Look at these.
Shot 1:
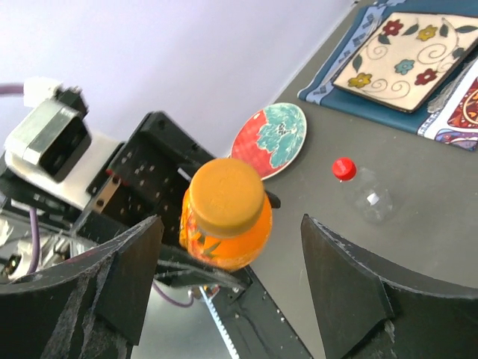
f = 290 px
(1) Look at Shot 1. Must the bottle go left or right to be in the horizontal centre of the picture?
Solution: Left.
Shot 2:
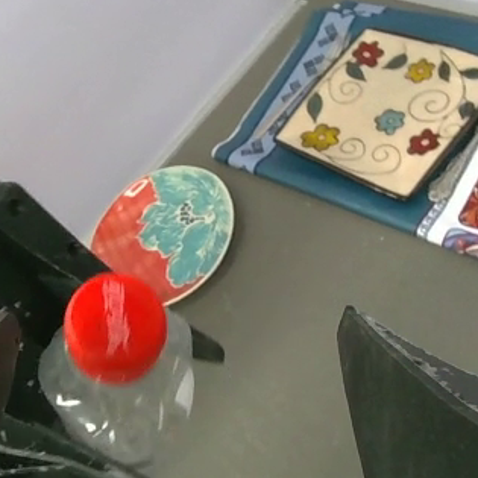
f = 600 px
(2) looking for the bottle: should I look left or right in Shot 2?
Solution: Left.
